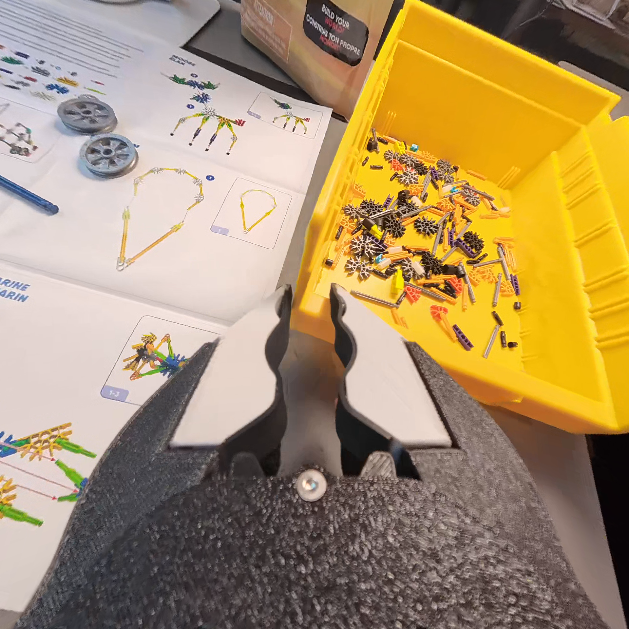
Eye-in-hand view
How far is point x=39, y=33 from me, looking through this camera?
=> 25.1 centimetres.
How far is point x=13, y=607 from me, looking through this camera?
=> 11.0 centimetres.
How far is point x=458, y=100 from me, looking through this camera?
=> 26.0 centimetres.
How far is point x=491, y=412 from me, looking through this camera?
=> 19.7 centimetres.
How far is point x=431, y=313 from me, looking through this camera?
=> 21.6 centimetres.
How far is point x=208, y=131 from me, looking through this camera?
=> 24.9 centimetres.
